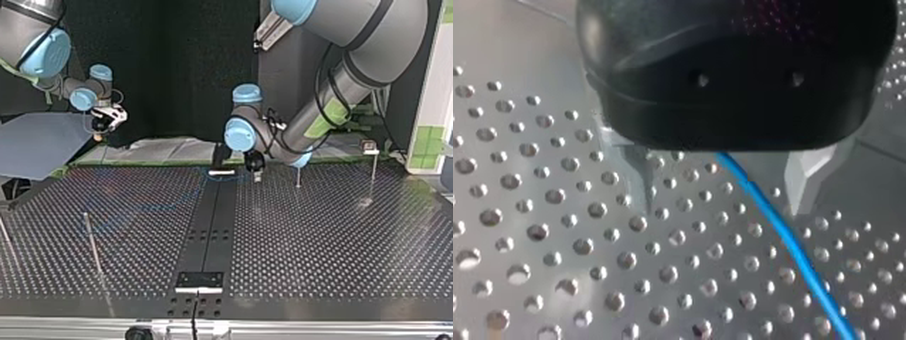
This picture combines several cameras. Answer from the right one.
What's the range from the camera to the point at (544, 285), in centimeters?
Approximately 17.6 cm.
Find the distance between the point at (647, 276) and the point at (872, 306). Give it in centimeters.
Straight line: 12.2 cm.
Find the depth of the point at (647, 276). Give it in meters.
The camera is 0.191 m from the point at (647, 276).
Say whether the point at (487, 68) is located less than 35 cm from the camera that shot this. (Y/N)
Y
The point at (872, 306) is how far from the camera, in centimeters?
I'd say 22.2 cm.
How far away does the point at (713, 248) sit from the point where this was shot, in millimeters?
It's roughly 211 mm from the lens.
